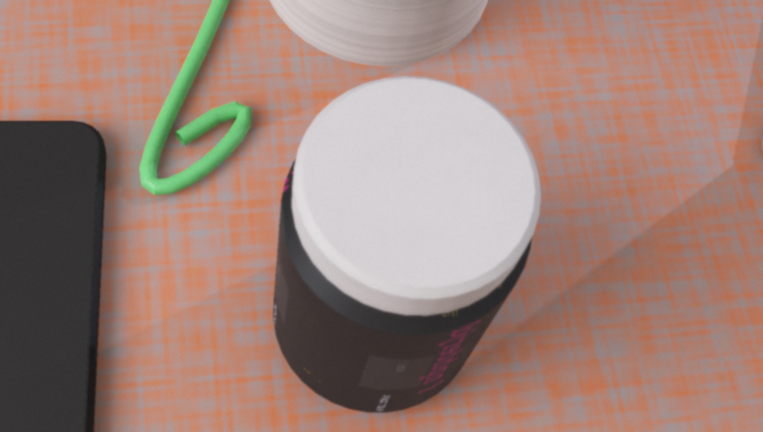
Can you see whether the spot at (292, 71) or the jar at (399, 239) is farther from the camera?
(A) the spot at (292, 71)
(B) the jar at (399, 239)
A
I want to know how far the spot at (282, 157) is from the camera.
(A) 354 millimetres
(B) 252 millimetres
A
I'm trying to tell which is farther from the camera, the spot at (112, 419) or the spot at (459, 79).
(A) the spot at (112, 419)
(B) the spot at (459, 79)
B
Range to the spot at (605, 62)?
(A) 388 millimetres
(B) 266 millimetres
A
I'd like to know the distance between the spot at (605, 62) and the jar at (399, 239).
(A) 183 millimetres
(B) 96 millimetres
A
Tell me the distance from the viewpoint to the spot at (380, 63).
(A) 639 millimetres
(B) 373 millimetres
B
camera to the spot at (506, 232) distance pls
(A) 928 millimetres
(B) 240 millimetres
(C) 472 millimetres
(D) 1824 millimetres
B
